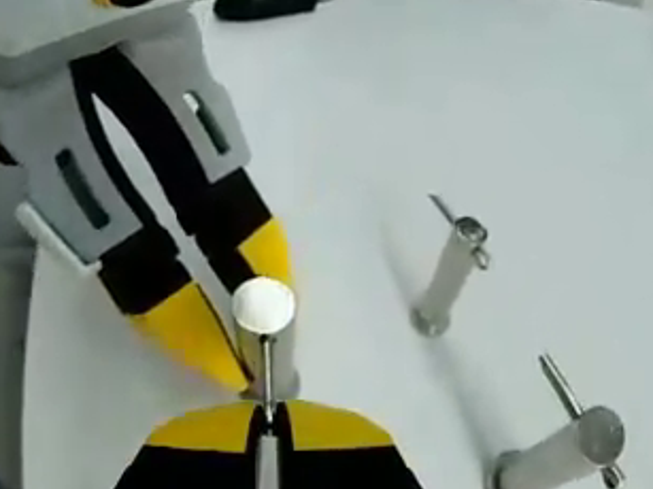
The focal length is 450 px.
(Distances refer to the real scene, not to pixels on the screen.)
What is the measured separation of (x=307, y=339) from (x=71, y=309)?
0.376 ft

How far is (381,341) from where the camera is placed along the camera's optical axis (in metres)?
0.20

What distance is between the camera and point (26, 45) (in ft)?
0.28

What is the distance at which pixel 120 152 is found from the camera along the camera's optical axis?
269mm

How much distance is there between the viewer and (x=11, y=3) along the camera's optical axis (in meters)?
0.07

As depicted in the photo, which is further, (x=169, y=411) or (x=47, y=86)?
(x=169, y=411)

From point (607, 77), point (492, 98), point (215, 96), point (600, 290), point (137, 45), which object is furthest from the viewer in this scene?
point (607, 77)

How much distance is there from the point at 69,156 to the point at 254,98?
0.22m

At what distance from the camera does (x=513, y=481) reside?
5.57 inches

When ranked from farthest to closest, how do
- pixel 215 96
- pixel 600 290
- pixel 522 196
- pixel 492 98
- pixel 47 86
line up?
1. pixel 492 98
2. pixel 522 196
3. pixel 600 290
4. pixel 215 96
5. pixel 47 86

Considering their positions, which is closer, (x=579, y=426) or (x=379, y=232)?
(x=579, y=426)

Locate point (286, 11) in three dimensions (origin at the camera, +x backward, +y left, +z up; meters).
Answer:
(-0.422, 0.036, 0.241)

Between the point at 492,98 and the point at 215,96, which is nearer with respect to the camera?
the point at 215,96

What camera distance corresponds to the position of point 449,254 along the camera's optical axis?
0.17 metres

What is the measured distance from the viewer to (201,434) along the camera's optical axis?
8.8 cm

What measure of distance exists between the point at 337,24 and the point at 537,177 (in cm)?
25.8

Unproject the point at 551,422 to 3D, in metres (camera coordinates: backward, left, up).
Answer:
(-0.174, -0.103, -0.080)

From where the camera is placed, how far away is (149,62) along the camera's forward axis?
0.439 ft

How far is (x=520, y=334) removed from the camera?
20.3 cm

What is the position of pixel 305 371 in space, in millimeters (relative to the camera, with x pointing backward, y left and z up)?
(-186, 8, -54)

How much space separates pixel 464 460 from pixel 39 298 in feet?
0.69

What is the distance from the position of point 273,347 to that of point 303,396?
6.4 centimetres

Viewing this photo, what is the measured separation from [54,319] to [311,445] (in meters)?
0.16
